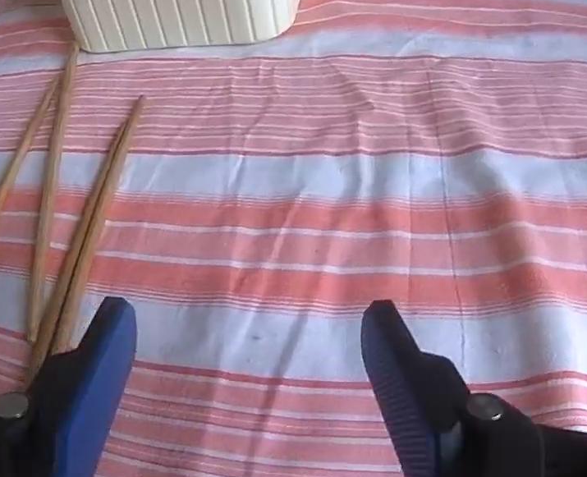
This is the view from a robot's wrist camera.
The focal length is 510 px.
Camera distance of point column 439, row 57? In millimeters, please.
264 millimeters
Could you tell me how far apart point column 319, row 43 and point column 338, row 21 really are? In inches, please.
1.1 inches
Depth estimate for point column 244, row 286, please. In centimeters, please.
18.6 centimeters
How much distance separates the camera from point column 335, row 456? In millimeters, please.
145 millimeters
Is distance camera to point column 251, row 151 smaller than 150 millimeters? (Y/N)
N
